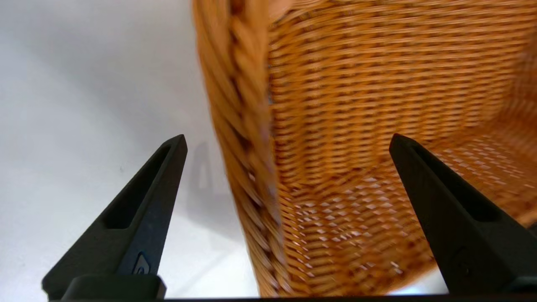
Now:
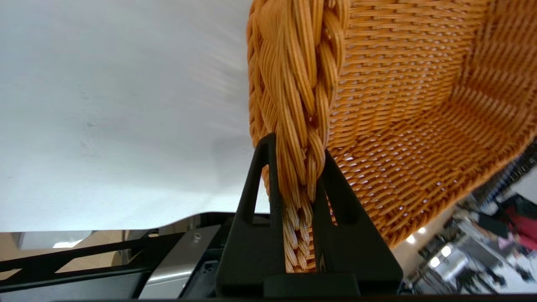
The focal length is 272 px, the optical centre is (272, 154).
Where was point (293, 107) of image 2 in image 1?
moved
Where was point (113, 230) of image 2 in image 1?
out of view
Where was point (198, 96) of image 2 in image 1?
[232, 220]
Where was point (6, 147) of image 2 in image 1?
[44, 239]
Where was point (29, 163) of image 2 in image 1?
[56, 255]
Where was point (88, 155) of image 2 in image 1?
hidden
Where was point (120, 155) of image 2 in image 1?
hidden
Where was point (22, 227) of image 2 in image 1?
out of view
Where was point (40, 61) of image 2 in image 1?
[113, 176]
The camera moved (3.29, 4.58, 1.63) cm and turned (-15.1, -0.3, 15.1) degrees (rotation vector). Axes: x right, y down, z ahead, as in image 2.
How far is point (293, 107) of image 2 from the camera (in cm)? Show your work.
Same point in image 1: it moved, so can't triangulate
Depth ≈ 8.5 cm
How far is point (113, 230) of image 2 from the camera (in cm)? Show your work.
Same point in image 1: out of view, so can't triangulate
Depth ≈ 23.4 cm
